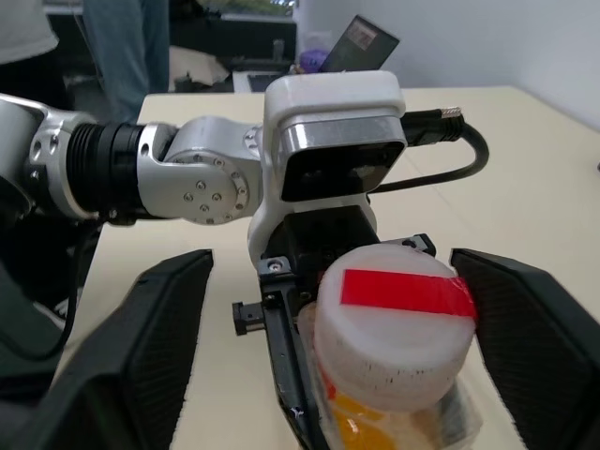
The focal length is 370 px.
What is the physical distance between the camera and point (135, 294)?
7.2cm

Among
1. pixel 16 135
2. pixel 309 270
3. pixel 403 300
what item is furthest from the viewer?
pixel 16 135

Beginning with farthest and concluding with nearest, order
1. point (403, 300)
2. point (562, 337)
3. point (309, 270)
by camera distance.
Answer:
1. point (309, 270)
2. point (403, 300)
3. point (562, 337)

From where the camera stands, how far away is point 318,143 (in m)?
0.113

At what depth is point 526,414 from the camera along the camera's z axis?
2.78 inches

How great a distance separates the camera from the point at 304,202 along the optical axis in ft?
0.524

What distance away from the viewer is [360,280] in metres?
0.095

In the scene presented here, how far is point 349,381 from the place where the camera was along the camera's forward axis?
8.8cm

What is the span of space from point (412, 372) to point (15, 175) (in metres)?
0.235

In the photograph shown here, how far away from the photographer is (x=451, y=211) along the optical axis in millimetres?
438

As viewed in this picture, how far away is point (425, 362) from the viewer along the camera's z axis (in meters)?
0.083

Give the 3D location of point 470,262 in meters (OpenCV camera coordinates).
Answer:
(0.043, 0.009, 0.090)

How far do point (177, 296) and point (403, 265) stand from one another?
0.058 metres

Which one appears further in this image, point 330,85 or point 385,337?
point 330,85

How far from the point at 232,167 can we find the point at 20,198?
0.413 feet

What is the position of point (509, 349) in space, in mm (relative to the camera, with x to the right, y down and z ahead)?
(44, 26, 75)

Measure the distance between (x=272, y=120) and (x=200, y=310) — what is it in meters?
0.064

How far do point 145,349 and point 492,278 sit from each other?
2.84 inches

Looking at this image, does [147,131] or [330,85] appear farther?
[147,131]

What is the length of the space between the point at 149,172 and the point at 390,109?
145mm

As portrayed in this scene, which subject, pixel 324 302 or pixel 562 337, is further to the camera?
pixel 324 302

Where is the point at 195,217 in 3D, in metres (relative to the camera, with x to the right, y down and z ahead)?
(-0.061, -0.005, 0.229)

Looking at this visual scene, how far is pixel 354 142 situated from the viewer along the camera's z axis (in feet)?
0.374
